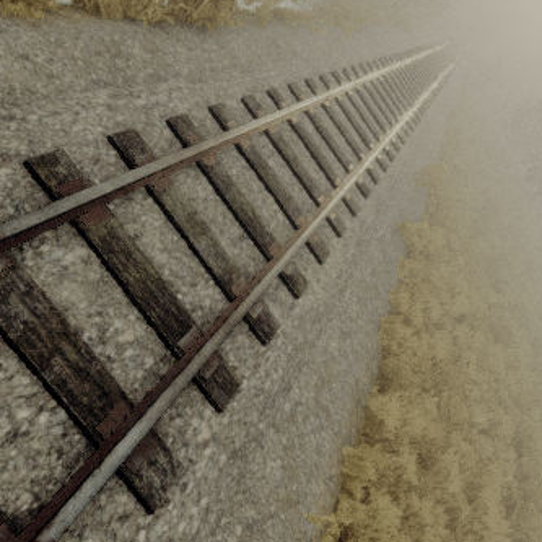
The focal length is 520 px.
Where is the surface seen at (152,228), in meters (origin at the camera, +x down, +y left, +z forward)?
(-0.40, 1.06, 4.81)

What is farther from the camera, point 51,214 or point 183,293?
point 183,293

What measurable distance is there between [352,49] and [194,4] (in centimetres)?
833

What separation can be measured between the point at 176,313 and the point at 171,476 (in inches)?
50.3

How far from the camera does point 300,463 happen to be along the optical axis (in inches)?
202

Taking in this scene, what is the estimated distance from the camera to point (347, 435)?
20.1ft

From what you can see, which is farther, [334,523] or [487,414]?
[487,414]

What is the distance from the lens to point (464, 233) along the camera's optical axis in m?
15.8

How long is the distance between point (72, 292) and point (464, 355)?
8225 mm

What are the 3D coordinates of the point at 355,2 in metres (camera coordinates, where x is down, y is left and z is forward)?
(-11.08, -3.51, 20.31)

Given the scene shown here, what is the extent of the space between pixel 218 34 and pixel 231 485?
22.3ft

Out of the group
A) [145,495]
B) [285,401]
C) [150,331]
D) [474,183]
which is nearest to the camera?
[145,495]

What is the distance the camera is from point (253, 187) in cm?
652

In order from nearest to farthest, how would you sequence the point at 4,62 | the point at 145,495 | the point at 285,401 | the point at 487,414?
the point at 145,495 < the point at 4,62 < the point at 285,401 < the point at 487,414

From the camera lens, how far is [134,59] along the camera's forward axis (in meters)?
6.11

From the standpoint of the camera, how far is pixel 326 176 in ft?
27.7

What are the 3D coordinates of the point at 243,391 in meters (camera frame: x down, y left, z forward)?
(1.05, 0.22, 4.77)

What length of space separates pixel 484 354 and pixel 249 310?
8.23m

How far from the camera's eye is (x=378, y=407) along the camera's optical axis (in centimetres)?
707

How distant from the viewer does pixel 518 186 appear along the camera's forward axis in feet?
109

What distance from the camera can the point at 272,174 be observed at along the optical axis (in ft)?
22.8

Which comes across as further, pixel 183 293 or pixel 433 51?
pixel 433 51
